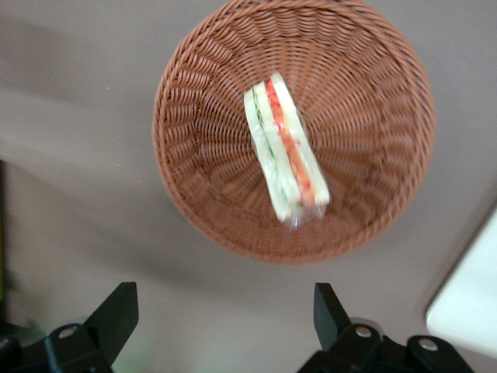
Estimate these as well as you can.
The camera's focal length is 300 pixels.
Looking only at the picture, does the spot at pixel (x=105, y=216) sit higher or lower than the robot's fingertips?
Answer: higher
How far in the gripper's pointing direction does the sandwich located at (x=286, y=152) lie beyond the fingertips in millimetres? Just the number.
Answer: 133
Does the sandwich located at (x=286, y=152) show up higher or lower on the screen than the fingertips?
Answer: higher
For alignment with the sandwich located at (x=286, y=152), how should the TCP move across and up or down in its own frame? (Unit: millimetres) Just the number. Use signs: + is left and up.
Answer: -46, 67
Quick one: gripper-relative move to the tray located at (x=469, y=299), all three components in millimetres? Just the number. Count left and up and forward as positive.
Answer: -313, -136, 225
